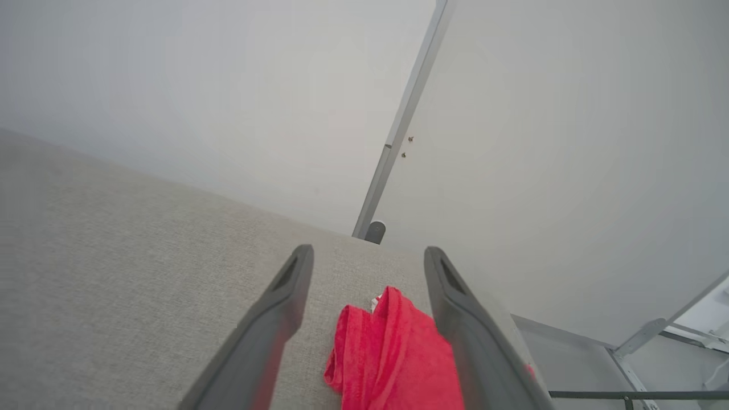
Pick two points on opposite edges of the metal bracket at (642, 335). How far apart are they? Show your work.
Real size ≈ 17.7 cm
Opposite edges: (617, 355), (664, 319)
Size in the image = sqrt((664 - 617)^2 + (355 - 319)^2) = 59 px
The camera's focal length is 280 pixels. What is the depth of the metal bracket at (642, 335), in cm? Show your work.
Distance = focal length * real size / size in the image = 280 * 17.7 / 59 = 84.0 cm
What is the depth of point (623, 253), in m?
0.659
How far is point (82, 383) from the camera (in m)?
0.168
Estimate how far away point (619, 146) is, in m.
0.529
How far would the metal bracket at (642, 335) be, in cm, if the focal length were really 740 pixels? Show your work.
Distance = focal length * real size / size in the image = 740 * 17.7 / 59 = 222.0 cm
